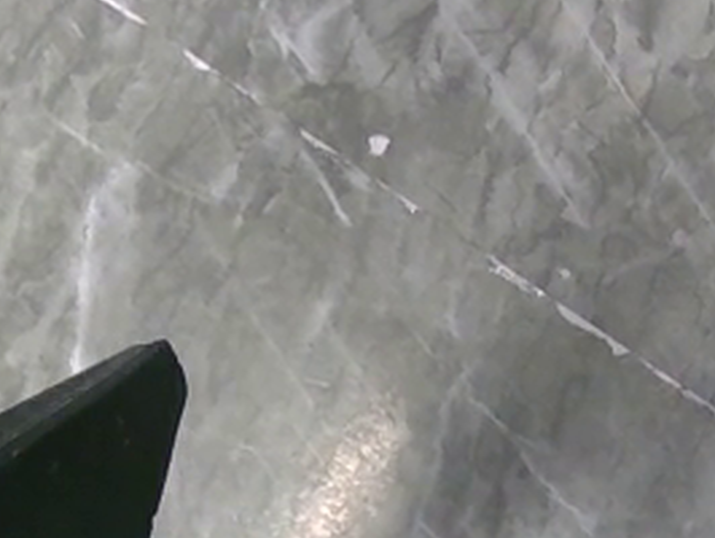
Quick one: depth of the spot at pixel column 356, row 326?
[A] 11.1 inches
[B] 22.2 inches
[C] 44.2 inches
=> A
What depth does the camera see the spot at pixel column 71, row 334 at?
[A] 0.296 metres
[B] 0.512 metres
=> A
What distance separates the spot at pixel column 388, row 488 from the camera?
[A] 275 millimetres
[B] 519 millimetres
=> A
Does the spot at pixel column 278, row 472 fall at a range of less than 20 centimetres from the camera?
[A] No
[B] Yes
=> A
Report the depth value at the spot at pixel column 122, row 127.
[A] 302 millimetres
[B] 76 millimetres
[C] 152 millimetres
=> A
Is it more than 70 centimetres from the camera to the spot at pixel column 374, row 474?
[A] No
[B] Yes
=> A
